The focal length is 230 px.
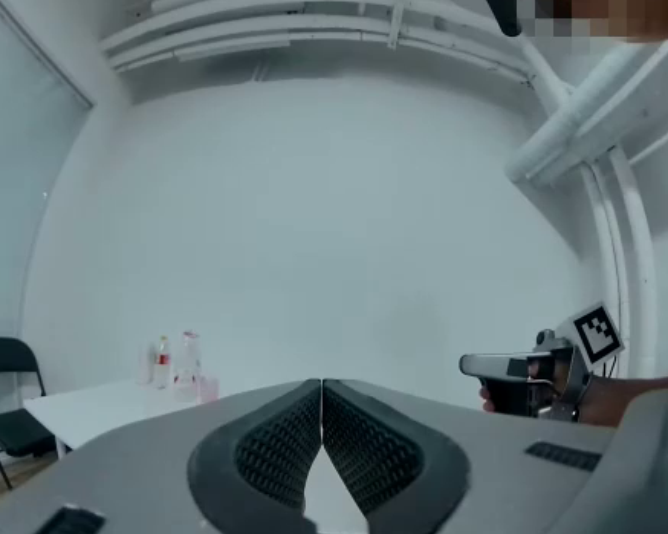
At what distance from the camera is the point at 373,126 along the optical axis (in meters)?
1.235

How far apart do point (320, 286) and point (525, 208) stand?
4.228 ft

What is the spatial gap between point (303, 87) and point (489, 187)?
133.2cm

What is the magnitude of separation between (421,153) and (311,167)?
628 millimetres

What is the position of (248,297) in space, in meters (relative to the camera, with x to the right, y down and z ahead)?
(-0.389, 0.140, 1.001)

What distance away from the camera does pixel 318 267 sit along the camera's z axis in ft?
3.412

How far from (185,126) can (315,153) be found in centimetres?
95.8

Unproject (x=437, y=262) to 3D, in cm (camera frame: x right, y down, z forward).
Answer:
(49.8, -2.2, 106.1)

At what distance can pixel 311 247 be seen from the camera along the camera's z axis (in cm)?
106.1

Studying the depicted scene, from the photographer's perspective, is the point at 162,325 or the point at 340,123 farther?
the point at 340,123

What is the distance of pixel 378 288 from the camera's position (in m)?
1.026

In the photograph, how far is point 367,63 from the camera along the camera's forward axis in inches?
54.62

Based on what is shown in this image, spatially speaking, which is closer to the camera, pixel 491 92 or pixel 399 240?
pixel 399 240

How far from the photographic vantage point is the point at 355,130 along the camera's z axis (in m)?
1.224

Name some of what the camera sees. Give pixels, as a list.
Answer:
- table (103, 409)

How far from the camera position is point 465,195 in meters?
1.150

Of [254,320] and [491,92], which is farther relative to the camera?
[491,92]

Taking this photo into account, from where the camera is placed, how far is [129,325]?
37.04 inches
